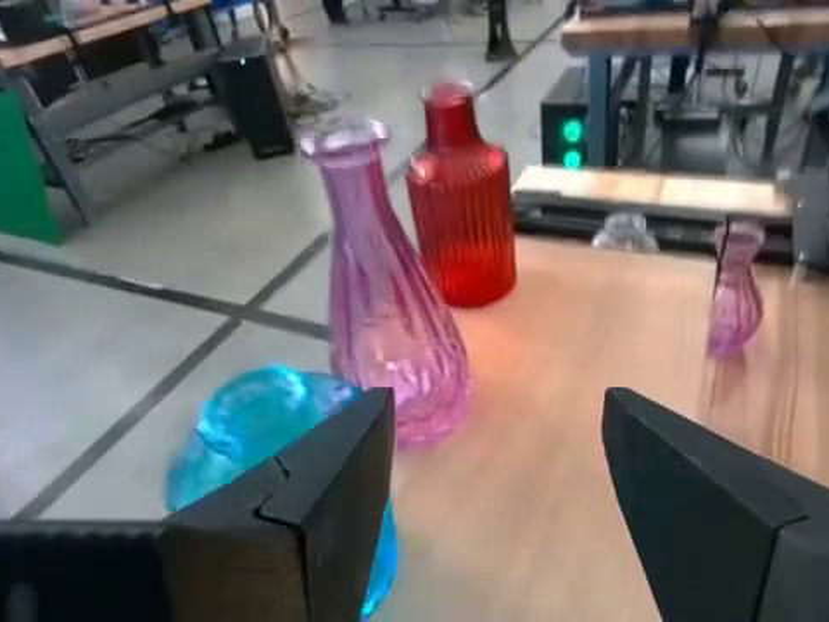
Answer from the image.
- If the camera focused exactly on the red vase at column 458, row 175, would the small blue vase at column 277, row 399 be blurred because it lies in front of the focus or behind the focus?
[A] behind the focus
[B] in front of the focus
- [B]
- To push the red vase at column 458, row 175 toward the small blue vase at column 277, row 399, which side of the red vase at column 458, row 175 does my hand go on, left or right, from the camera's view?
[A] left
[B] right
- [B]
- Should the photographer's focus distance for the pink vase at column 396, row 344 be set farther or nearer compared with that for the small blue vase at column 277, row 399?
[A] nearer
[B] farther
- [B]
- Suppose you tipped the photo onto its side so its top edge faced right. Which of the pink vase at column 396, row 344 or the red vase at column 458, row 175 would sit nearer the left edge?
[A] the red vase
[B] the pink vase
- [B]
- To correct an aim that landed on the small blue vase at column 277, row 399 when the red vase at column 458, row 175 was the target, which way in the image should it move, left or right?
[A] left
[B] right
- [B]
